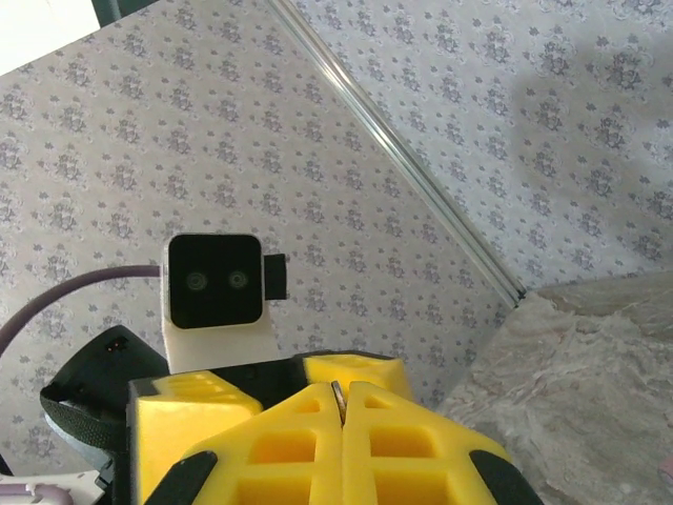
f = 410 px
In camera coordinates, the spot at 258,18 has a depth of 0.834 m.
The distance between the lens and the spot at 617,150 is 0.523 m.
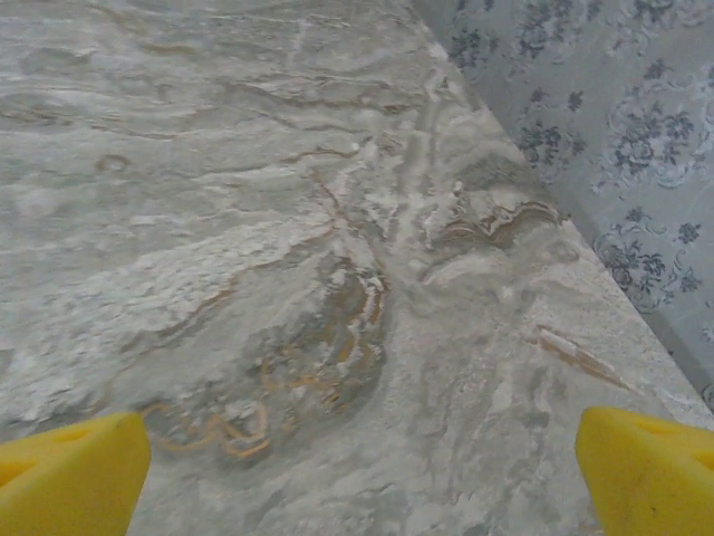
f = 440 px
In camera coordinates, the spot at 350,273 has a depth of 0.199 m.
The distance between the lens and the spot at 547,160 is 0.322 m.
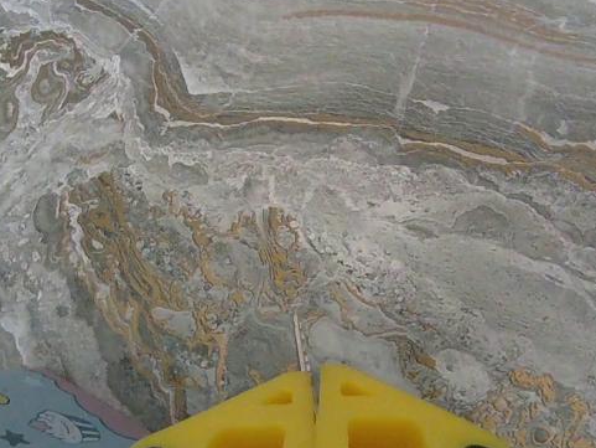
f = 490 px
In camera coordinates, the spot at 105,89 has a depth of 0.190 m.
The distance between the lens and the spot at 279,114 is 0.174 m.
